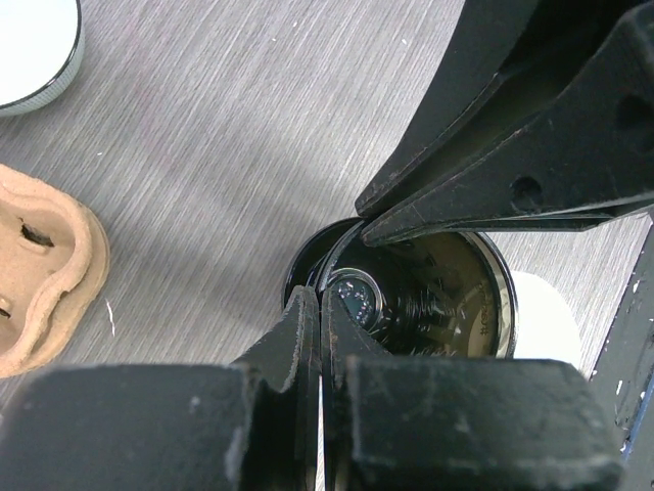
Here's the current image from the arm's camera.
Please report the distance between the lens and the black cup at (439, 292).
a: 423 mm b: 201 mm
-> b
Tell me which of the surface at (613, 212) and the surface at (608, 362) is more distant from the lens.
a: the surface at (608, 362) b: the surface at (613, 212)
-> a
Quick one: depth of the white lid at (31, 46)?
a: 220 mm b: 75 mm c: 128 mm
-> a
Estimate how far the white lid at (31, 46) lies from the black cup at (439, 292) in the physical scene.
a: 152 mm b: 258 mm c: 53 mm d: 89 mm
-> b
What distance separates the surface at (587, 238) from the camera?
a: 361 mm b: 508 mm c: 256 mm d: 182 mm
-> a
